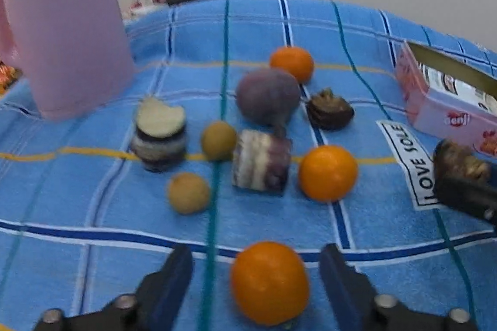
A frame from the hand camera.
Question: With the gripper camera view in mind, would the purple fruit at 268,95 be narrower than 10 centimeters?
Answer: Yes

Question: Which horizontal direction in the frame leads the purple fruit at 268,95 to the cloth at 39,215?
Answer: Left

Question: Should the tall lilac jug at 70,36 go left or right if it is to be horizontally centred in this photo?
Answer: Right

Question: To bring the purple fruit at 268,95 over to the cloth at 39,215, does the robot need to move it down or up in the image?
Answer: Down

